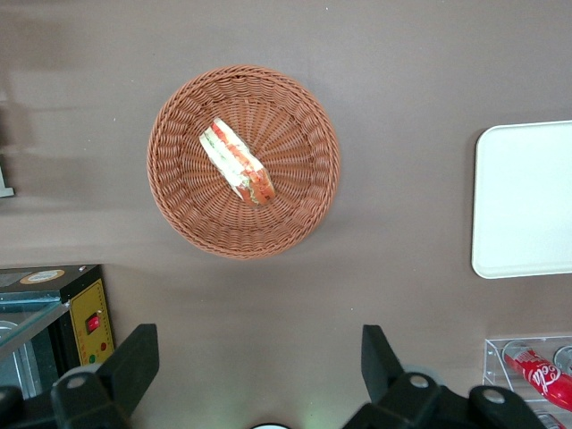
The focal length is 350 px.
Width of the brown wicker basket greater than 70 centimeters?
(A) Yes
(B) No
B
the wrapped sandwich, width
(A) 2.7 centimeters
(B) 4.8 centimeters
B
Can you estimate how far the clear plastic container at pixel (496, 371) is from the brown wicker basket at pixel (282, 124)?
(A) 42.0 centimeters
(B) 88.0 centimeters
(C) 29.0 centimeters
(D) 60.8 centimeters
D
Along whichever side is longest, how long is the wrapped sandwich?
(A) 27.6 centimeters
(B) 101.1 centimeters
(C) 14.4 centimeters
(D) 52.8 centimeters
C
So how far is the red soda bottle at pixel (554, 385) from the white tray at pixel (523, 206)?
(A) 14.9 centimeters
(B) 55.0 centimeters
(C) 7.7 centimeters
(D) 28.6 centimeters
D
